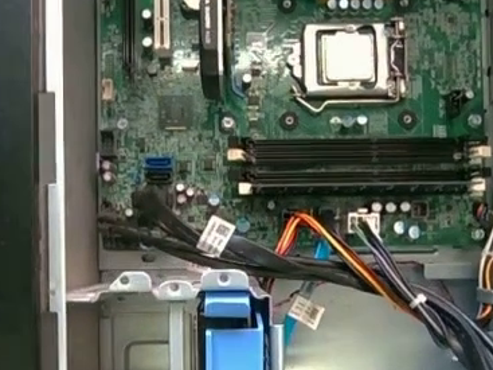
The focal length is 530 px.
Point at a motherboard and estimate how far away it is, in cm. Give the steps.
Position in the image: (292, 67)
Edge pixels: (101, 88), (481, 88)
Apparent size = 481 - 101 = 380 px
True size ≈ 24.1 cm
Depth = focal length · true size / apparent size = 530 · 24.1 / 380 = 33.6 cm
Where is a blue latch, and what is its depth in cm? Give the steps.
Position in the image: (234, 346)
Edge pixels: (204, 347), (263, 345)
Apparent size = √((263 - 204)² + (347 - 345)²) = 59 px
True size ≈ 2.2 cm
Depth = focal length · true size / apparent size = 530 · 2.2 / 59 = 19.8 cm
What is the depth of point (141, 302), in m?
0.343
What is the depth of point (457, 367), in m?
0.351
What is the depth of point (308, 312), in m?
0.297
